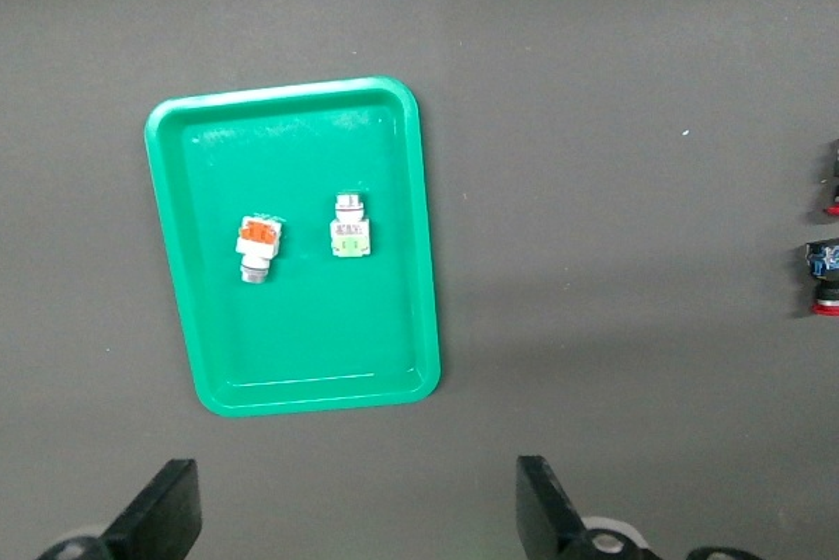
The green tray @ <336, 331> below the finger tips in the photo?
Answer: No.
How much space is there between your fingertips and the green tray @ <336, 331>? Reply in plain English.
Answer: The green tray @ <336, 331> sits 17.0 inches from the gripper's fingertips.
